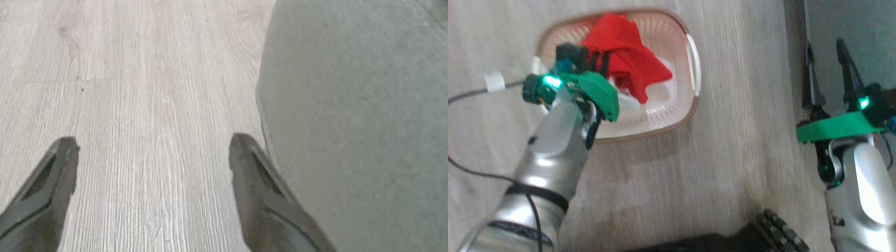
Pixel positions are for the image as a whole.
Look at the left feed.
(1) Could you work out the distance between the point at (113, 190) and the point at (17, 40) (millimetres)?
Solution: ~430 mm.
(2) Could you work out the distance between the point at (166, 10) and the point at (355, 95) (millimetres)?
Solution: ~645 mm.
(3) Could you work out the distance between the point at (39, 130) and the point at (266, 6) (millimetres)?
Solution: ~551 mm.
